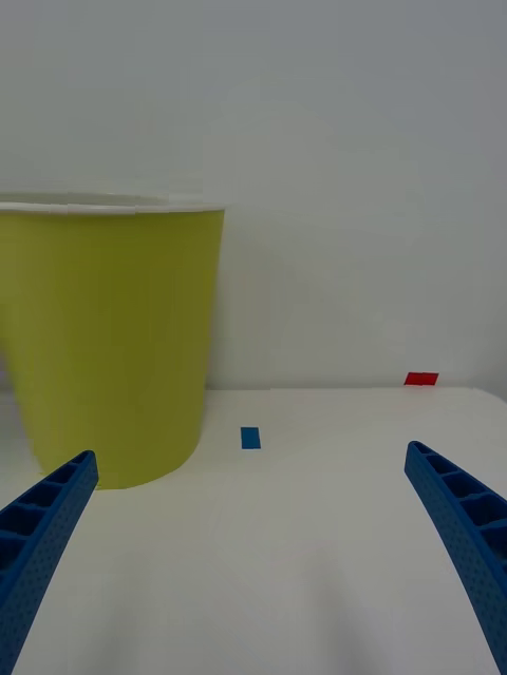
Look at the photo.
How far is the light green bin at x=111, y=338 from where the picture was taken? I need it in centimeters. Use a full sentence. From where the picture was taken, the light green bin at x=111, y=338 is about 28.5 cm away.
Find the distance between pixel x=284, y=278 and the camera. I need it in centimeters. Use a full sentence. Seen from the camera, pixel x=284, y=278 lies at a depth of 47.3 cm.
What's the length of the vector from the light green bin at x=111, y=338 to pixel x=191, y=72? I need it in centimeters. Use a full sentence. Taking depth into account, the light green bin at x=111, y=338 and pixel x=191, y=72 are 27.3 cm apart.
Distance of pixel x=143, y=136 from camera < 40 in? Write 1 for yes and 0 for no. 1
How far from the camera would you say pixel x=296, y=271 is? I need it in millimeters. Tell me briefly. Looking through the camera, pixel x=296, y=271 is about 472 mm away.
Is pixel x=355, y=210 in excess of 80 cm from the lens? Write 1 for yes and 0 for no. 0
